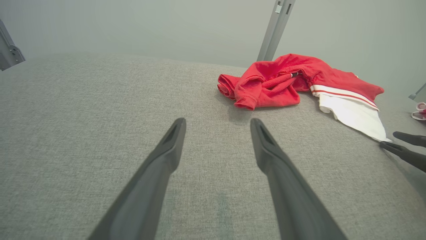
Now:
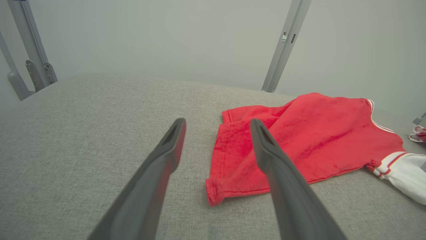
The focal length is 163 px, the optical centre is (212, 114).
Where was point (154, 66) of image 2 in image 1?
[134, 44]
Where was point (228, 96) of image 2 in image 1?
[215, 74]
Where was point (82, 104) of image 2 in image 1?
[35, 90]
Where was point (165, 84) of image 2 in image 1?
[141, 63]
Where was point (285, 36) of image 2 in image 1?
[280, 6]
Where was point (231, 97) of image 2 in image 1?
[218, 75]
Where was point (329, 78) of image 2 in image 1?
[326, 53]
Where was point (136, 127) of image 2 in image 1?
[99, 115]
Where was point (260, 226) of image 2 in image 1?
[252, 234]
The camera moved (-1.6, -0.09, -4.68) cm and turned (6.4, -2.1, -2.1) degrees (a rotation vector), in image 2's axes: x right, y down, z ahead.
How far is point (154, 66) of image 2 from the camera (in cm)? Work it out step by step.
In image 1: (134, 44)
Lens distortion: small
With the camera's turn undone = (134, 44) rotated by (-6.4, 2.1, 2.1) degrees = (146, 63)
Shift in x = 146 − 154 = -8 px, too small to triangulate
Depth by eye ≈ 70.2 cm
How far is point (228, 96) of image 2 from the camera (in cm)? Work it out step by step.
In image 1: (215, 74)
Lens distortion: small
With the camera's turn undone = (215, 74) rotated by (-6.4, 2.1, 2.1) degrees = (222, 93)
Shift in x = 222 − 228 = -6 px, too small to triangulate
Depth by eye ≈ 38.8 cm
